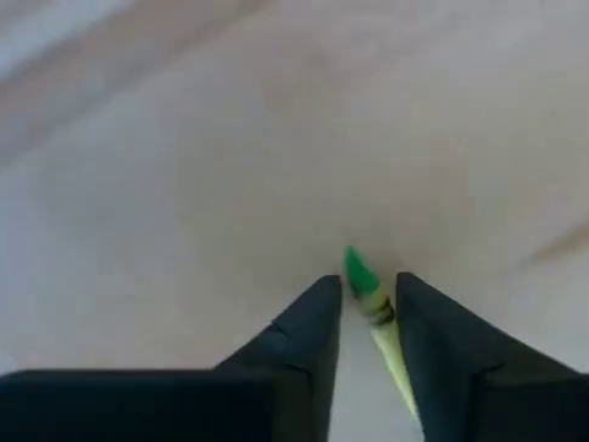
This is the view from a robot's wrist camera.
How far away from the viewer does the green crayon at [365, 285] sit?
The depth is 9.9 centimetres.
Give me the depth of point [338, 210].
Somewhere near 9.4 centimetres.
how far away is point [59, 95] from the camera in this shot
Looks like 8.7 centimetres.
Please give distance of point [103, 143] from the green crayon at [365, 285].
It's about 6.8 centimetres.
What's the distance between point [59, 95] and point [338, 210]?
Around 6.4 centimetres.
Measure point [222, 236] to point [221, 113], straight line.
Estimated: 3.0 centimetres.
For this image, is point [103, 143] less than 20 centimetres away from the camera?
yes
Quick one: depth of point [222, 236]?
About 10.1 centimetres from the camera.
